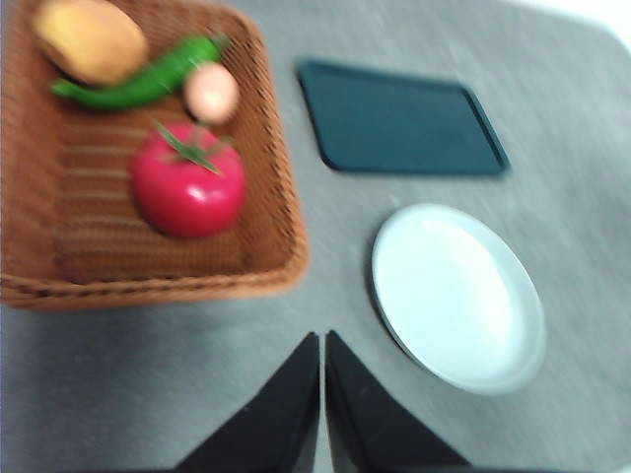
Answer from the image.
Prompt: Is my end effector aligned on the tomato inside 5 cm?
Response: Nope

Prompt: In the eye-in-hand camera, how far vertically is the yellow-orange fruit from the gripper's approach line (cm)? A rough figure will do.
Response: 9 cm up

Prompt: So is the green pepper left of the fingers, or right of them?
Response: Left

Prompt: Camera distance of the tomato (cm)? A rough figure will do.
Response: ~30 cm

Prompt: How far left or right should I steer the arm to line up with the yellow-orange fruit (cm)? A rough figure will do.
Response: 17 cm to the left

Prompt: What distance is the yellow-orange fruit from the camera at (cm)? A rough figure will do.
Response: ~33 cm

